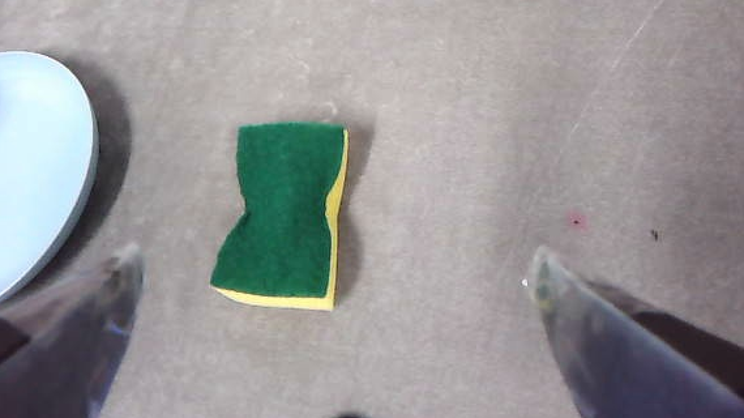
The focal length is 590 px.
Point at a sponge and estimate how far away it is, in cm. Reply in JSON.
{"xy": [276, 257], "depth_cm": 31.3}
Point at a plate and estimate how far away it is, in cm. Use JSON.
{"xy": [4, 126], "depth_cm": 43.3}
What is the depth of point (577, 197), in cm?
31.8
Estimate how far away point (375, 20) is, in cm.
40.0
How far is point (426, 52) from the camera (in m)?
0.379
